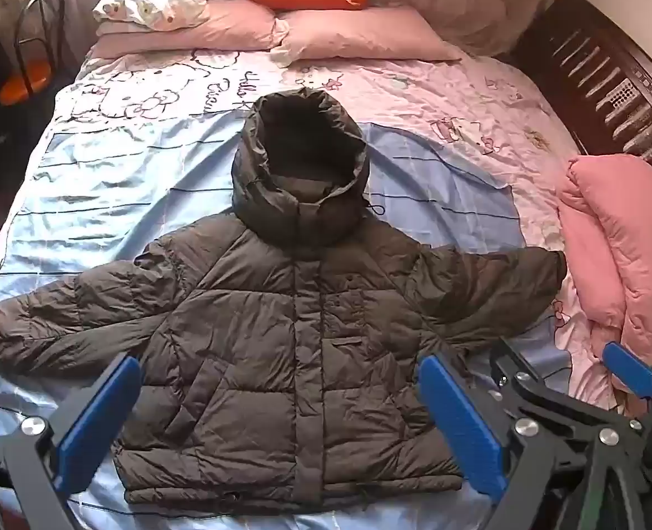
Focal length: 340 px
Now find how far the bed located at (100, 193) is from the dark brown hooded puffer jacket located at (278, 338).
About 53.3 cm.
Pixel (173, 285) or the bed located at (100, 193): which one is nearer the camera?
Pixel (173, 285).
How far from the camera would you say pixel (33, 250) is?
About 55.8 cm.
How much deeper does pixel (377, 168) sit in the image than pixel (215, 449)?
About 35.9 cm.
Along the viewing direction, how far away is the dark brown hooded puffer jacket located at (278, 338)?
About 56.0 cm.
